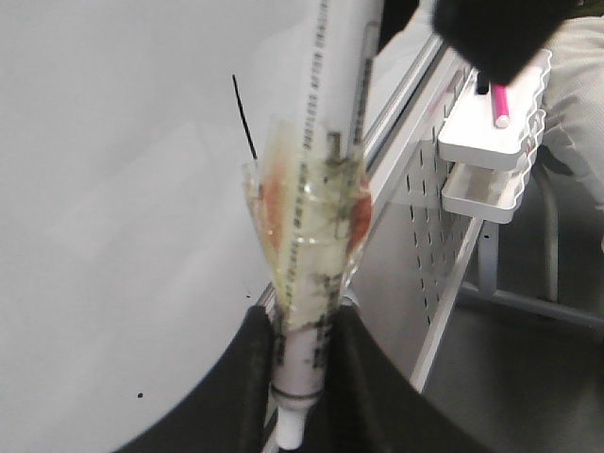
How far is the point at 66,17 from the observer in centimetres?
14.6

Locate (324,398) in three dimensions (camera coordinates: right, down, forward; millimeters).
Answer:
(5, 45, 109)

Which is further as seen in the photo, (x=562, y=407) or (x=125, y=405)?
(x=562, y=407)

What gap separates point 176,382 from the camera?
222 millimetres

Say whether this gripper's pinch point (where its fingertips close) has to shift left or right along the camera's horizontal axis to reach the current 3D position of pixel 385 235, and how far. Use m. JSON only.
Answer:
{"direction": "right", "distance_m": 0.075}

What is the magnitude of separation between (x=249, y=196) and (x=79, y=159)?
0.081 meters

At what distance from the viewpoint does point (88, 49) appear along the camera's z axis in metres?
0.154

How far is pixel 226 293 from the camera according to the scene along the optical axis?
0.778 ft

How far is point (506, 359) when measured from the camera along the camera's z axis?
38.53 inches

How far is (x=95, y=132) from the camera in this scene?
161 millimetres

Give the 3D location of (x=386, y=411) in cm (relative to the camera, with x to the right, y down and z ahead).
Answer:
(1.3, 3.1, 7.1)

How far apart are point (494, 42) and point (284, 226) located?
60 millimetres

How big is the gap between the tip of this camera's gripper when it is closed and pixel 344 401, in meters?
0.033

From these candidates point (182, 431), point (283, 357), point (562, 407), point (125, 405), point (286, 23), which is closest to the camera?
point (182, 431)

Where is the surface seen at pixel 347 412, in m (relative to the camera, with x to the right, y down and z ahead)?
(0.008, 0.036, 0.082)

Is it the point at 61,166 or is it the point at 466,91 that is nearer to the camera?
the point at 61,166

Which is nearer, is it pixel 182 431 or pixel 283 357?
pixel 182 431

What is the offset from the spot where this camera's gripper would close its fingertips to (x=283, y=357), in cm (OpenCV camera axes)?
(-0.4, 0.0, -1.3)

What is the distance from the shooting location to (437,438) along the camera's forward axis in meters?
0.065

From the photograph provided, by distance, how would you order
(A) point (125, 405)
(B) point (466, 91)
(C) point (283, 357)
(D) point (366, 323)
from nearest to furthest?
(C) point (283, 357), (A) point (125, 405), (D) point (366, 323), (B) point (466, 91)

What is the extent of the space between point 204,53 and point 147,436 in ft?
0.533

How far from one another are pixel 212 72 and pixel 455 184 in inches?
16.86

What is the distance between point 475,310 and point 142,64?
1045mm

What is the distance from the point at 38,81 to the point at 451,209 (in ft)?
1.616

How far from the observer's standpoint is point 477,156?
48.9cm

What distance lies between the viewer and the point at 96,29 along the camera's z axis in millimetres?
155

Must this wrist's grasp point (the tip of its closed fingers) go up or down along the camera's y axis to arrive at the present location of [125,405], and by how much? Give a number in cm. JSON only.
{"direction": "down", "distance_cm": 5.0}
